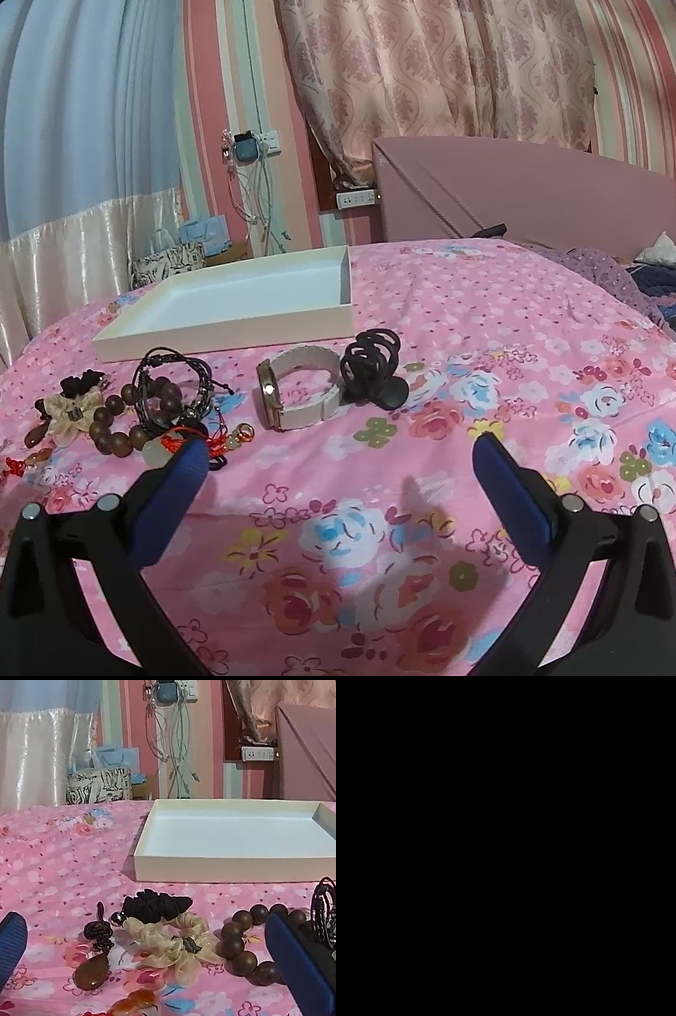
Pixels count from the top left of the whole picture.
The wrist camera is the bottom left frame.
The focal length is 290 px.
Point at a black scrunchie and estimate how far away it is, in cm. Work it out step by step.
Location: (156, 905)
Endpoints: (123, 902), (184, 912)
Size in the image = √((184 - 123)² + (912 - 902)²) = 62 px
Real size ≈ 5.6 cm
Depth = focal length · real size / size in the image = 290 · 5.6 / 62 = 26.2 cm
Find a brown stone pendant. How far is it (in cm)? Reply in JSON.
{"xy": [92, 971], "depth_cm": 20.1}
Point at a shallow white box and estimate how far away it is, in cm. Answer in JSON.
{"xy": [257, 864], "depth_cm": 30.2}
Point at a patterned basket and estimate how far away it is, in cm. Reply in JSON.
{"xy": [100, 786], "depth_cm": 87.9}
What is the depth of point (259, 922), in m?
0.24
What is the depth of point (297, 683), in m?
1.04
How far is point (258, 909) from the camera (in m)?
0.24
